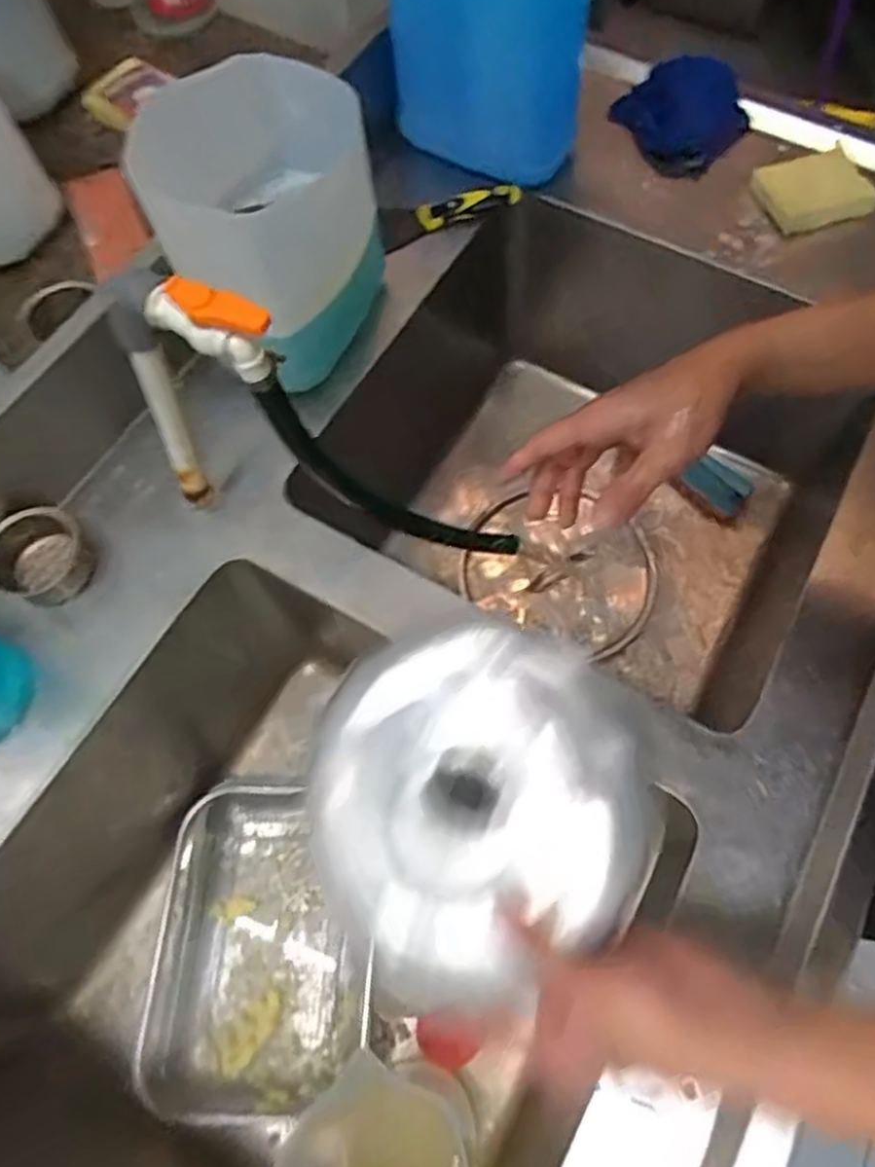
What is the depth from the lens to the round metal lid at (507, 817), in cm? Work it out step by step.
Opposite edges: (487, 617), (487, 1012)
Physical size across the line of sight ≈ 23.1 cm
Apparent size = 1012 - 617 = 395 px
Focal length ≈ 740 px
Distance from the camera = focal length × physical size / apparent size = 740 × 23.1 / 395 = 43.3 cm
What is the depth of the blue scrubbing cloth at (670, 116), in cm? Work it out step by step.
Opposite edges: (640, 155), (733, 72)
Physical size across the line of sight ≈ 14.1 cm
Apparent size = √((733 - 640)² + (155 - 72)²) = 125 px
Distance from the camera = focal length × physical size / apparent size = 740 × 14.1 / 125 = 83.5 cm
